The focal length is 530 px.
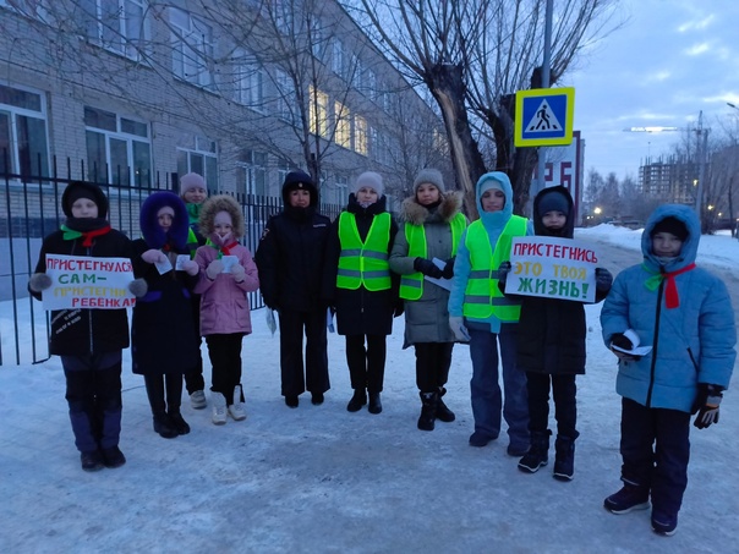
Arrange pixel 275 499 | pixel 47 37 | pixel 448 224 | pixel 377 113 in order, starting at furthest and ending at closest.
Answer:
1. pixel 377 113
2. pixel 47 37
3. pixel 448 224
4. pixel 275 499

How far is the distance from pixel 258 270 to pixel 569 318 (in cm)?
248

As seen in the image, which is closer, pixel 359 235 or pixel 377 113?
pixel 359 235

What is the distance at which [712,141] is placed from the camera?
45.5 m

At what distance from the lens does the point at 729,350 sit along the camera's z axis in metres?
2.55

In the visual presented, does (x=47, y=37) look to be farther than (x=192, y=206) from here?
Yes

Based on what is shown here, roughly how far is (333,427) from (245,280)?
1.34 meters

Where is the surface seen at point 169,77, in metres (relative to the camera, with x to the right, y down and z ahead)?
(-4.70, -4.68, 12.34)

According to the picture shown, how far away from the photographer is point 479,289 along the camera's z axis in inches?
140

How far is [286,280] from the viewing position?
4.38 metres

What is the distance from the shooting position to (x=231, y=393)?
14.0 feet

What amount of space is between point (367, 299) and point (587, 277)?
1.76m

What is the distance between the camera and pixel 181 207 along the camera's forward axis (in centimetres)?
378

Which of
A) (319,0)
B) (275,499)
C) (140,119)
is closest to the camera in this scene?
(275,499)

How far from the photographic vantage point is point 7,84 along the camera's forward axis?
9469mm

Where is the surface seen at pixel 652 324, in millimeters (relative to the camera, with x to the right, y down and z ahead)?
(1465, 247, 2717)

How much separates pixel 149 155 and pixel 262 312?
6.61m

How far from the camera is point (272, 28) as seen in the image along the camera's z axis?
28.1 ft

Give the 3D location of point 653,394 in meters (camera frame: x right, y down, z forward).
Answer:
(1.45, 0.60, 2.68)

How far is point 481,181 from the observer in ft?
11.9

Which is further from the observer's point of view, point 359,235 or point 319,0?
point 319,0

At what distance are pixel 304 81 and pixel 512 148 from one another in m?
4.01

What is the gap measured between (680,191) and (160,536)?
71181mm
